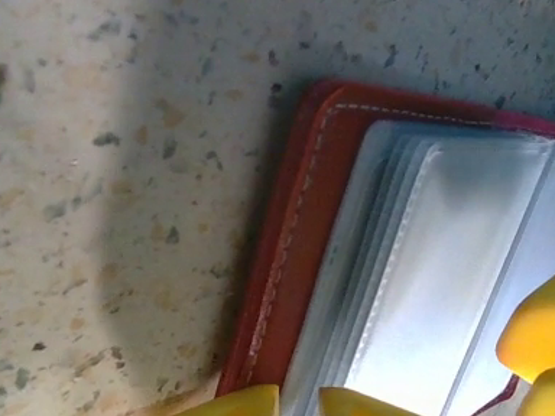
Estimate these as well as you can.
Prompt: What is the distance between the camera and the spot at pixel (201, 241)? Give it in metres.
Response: Around 0.077 m

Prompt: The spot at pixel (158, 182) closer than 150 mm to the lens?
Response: Yep

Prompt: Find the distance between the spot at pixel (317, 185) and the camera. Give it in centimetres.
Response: Around 7.9 cm

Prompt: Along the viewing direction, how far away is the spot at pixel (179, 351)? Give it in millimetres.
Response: Around 83 mm

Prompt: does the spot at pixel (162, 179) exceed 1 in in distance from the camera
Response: Yep

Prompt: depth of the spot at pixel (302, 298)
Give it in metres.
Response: Around 0.087 m

